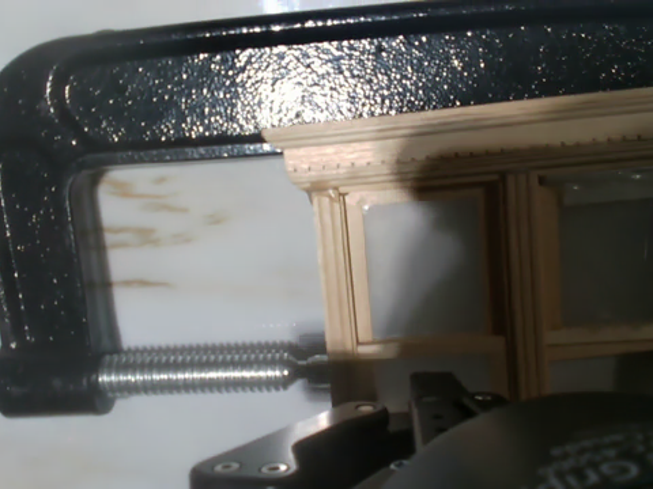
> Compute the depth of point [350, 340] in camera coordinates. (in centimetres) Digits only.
21.5
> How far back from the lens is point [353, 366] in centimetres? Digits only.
21.7
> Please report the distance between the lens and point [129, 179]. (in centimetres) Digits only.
23.1
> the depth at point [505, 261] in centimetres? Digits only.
20.9
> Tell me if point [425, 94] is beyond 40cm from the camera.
No.
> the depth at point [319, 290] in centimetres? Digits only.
23.6
